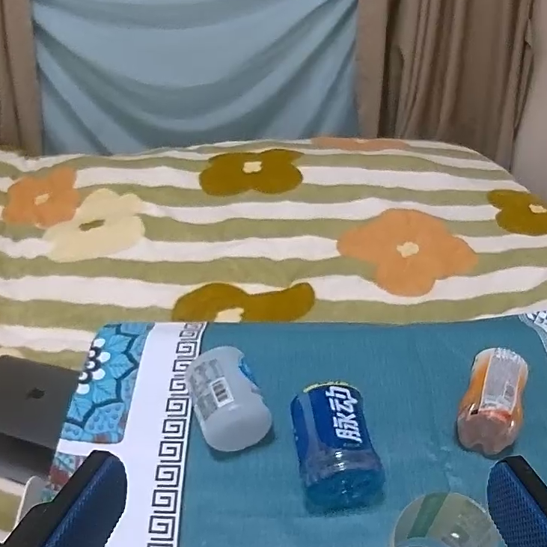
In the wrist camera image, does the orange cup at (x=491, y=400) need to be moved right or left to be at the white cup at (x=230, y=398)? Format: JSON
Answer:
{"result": "left"}
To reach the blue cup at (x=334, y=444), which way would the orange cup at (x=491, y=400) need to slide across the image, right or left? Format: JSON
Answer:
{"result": "left"}
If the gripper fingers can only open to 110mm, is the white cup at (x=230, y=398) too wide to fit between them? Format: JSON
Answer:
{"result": false}
